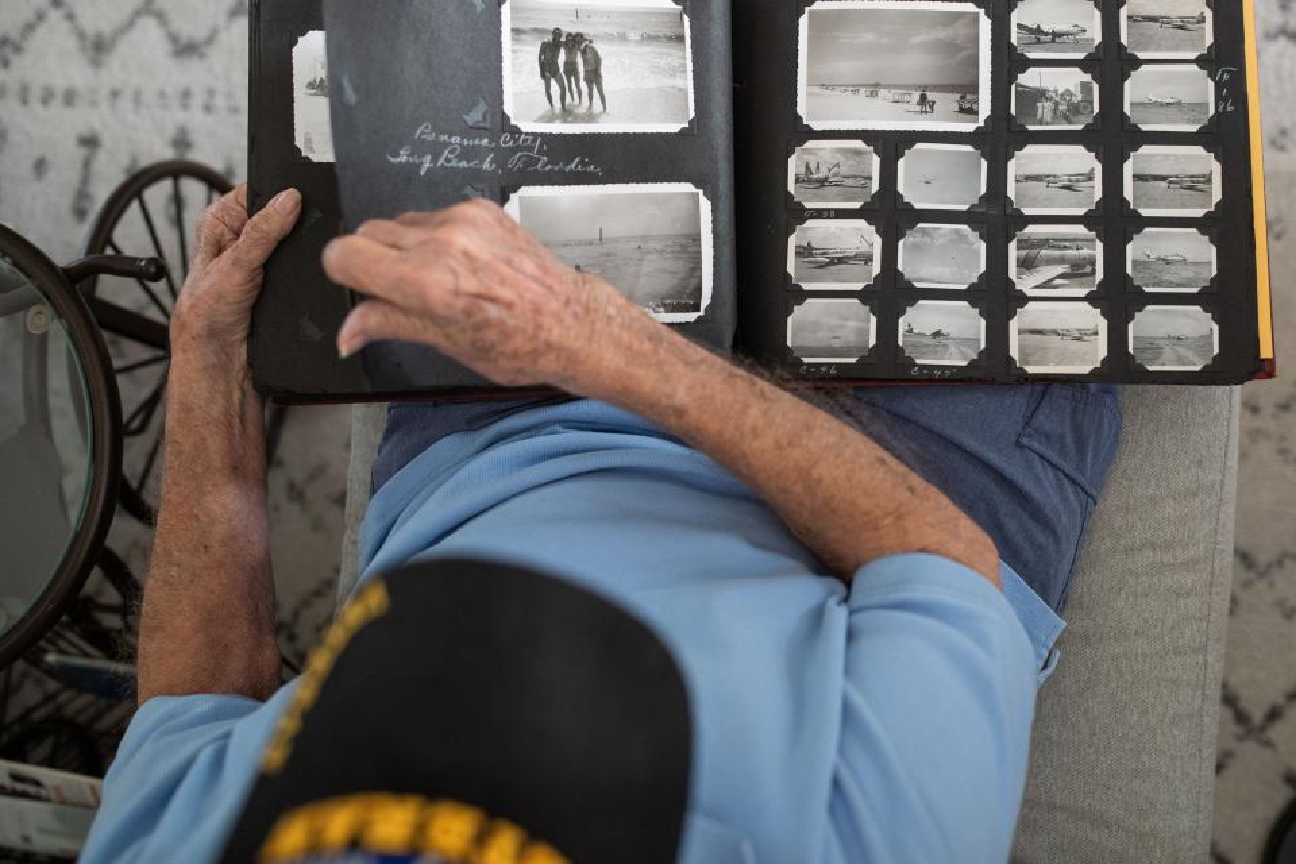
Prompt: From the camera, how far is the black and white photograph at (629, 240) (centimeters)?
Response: About 81.5 centimetres.

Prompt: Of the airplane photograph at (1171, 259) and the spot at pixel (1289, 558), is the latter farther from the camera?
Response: Yes.

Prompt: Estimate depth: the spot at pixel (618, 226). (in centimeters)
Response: About 81.3 centimetres.

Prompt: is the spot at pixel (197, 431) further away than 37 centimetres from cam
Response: Yes.

